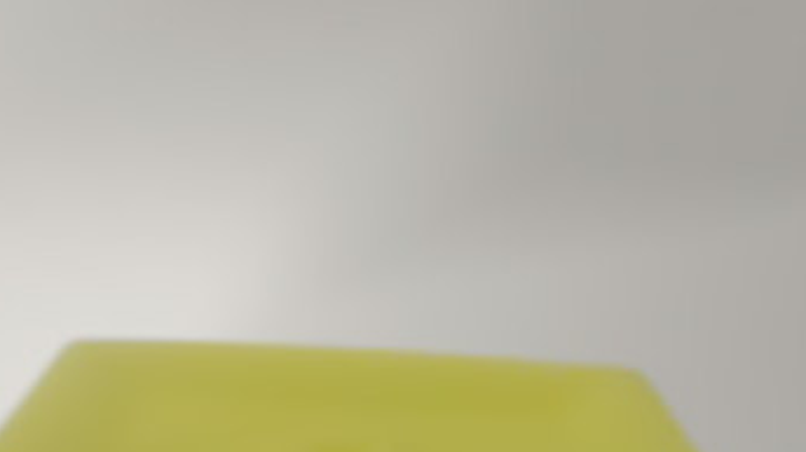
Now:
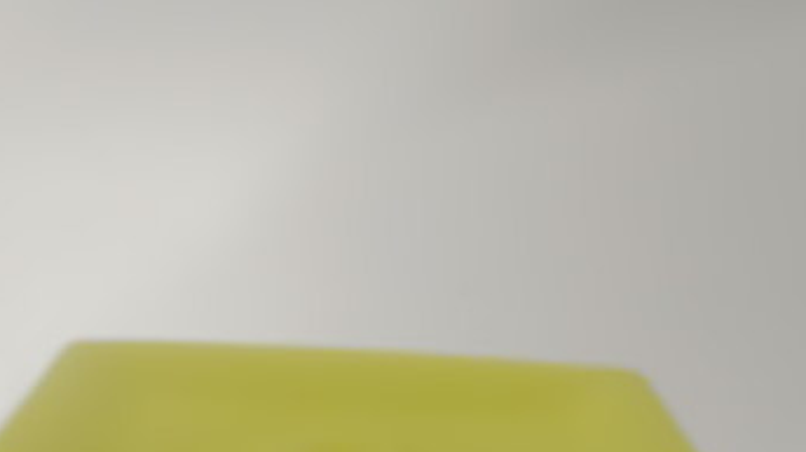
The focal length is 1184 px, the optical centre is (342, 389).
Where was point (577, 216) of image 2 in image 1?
[648, 276]
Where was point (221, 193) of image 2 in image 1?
[180, 247]
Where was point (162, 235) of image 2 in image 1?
[104, 301]
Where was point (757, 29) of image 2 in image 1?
out of view
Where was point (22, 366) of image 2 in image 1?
out of view
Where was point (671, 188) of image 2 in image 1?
[772, 239]
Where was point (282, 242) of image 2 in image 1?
[260, 310]
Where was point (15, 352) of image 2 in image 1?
out of view
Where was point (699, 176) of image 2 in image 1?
out of view
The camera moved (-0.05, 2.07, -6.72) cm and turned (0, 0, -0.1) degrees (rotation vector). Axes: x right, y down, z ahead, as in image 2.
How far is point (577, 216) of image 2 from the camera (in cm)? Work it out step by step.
Same point in image 1: (648, 276)
Lens distortion: small
With the camera's turn undone = (648, 276) rotated by (0, 0, 0.1) degrees = (648, 277)
Parallax in x = 648 - 577 = 71 px
Pixels from centre = 648 - 342 = 306 px
Depth = (focal length * move right - pixels from centre * move ahead) / parallax = (1184 * (-0.05) - 306 * (-6.72)) / 71 = (-59.2 - (-2056.32)) / 71 = 1997.12 / 71 = 28.1 cm
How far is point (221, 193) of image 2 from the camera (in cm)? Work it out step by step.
Same point in image 1: (180, 247)
Lens distortion: small
With the camera's turn undone = (180, 247) rotated by (0, 0, 0.1) degrees = (180, 247)
Parallax in y = 247 - 193 = 54 px
Pixels from centre = 247 - 389 = -142 px
Depth = (focal length * move down - pixels from centre * move ahead) / parallax = (1184 * 2.07 - (-142) * (-6.72)) / 54 = (2450.88 - 954.24) / 54 = 1496.64 / 54 = 27.7 cm
